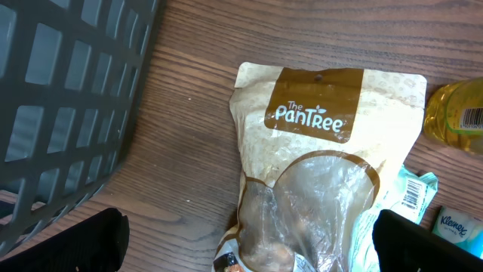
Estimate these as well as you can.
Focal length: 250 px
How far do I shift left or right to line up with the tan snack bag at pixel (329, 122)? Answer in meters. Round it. 0.07 m to the right.
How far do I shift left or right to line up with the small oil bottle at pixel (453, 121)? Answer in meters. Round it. 0.17 m to the right.
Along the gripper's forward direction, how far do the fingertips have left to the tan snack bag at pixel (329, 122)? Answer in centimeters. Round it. 11 cm.
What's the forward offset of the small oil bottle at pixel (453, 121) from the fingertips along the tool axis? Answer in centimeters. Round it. 11 cm.
